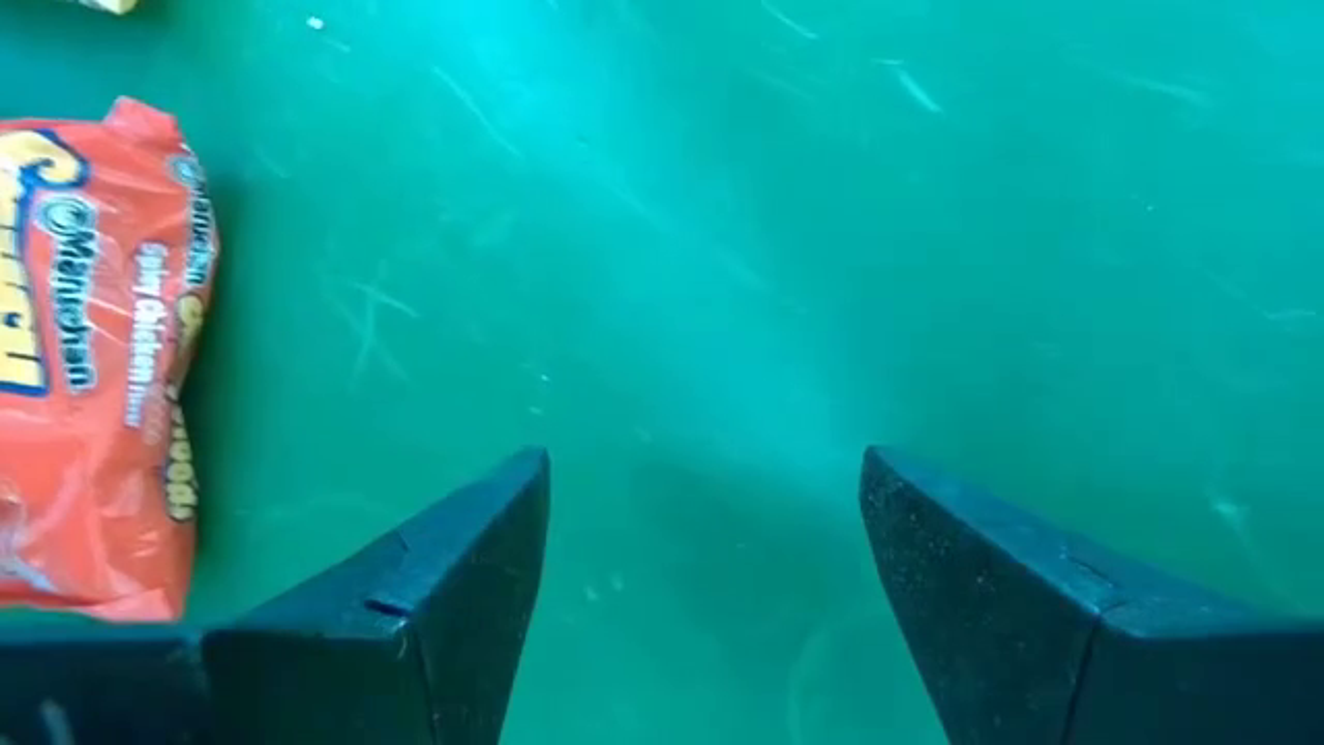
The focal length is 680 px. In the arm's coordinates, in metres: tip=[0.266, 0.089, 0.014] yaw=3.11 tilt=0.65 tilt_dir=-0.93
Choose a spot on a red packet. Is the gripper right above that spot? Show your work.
Red packet: pixel (94, 477)
Where the gripper would land: (749, 484)
Error right in the image ≈ -0.145 m
Error up in the image ≈ 0.000 m
Image right, in the arm's axes = (cos(yaw), sin(yaw)) = (cos(3.11), sin(3.11)) = (-1.000, 0.032)
Image up, in the arm's axes = (-sin(yaw), cos(yaw)) = (-0.032, -1.000)
Move = error right × image right + error up × image up = -0.145 × (-1.000, 0.032) + 0.000 × (-0.032, -1.000) = (0.145, -0.005) m
Target = tip + move = (0.266, 0.089) + (0.145, -0.005) = (0.411, 0.084) m
Distance to move = √(0.145² + (-0.005)²) = 0.145 m
Lined up (within 0.02 m)? 0.145 ≥ 0.02, so no
